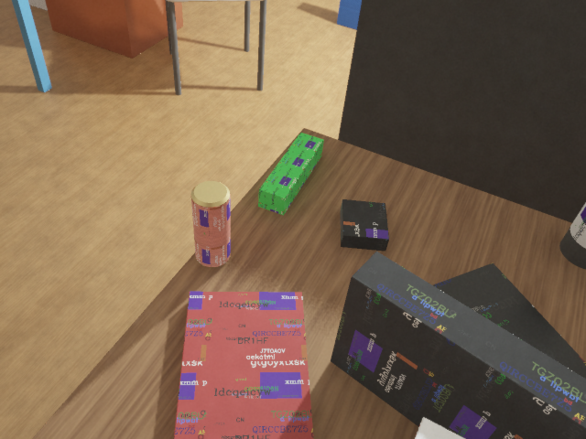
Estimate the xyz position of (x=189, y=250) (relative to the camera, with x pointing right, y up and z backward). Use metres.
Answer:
(-0.345, -0.103, -1.782)

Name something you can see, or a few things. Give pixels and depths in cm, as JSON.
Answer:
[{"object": "box", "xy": [290, 174], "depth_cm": 91.2}, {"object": "can", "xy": [211, 223], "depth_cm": 73.3}]

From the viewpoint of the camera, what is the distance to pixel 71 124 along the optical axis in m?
2.21

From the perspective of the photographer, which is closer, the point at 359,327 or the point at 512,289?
the point at 359,327

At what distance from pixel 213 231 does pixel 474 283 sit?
38.9 cm

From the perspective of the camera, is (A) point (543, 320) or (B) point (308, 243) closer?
(A) point (543, 320)

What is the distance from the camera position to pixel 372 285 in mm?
574

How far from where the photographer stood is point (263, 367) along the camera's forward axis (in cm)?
67.1

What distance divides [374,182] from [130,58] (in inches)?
80.36

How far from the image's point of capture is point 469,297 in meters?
0.77

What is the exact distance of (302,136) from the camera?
0.99 metres

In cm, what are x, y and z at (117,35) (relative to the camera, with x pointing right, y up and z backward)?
(-84.9, 89.4, -257.4)

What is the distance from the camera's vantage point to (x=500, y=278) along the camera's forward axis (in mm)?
796

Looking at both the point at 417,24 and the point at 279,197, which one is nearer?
the point at 279,197

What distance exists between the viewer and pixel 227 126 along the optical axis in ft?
7.52

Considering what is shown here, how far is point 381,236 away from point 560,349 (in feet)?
0.96

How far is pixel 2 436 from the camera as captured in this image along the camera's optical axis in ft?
4.29

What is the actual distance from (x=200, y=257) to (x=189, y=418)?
0.25m
